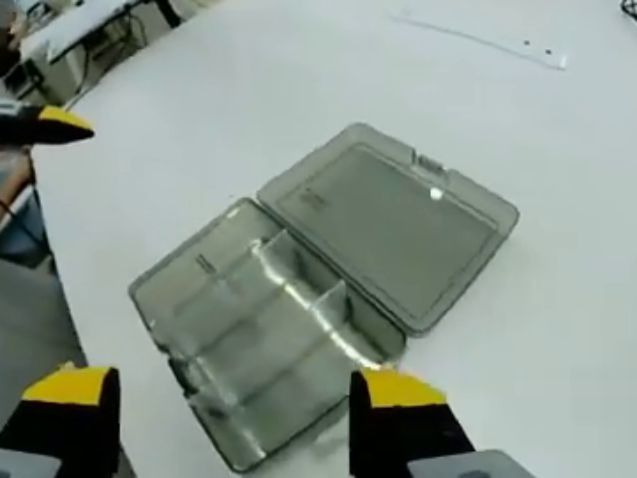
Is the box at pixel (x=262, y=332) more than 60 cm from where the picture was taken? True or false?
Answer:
False.
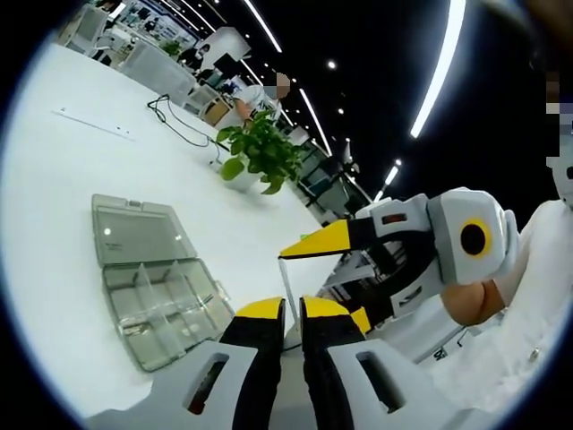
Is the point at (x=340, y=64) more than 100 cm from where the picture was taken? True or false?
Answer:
True.
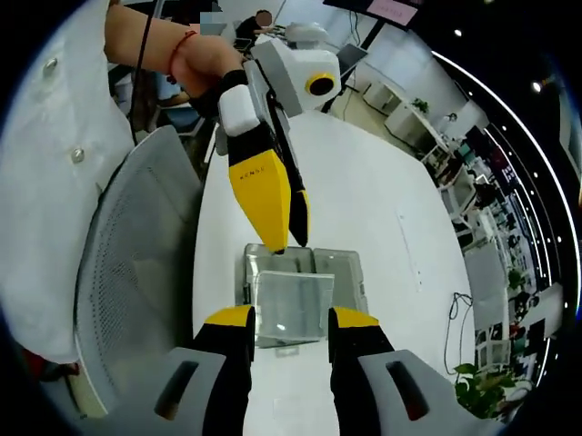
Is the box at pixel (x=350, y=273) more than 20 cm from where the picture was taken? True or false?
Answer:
True.
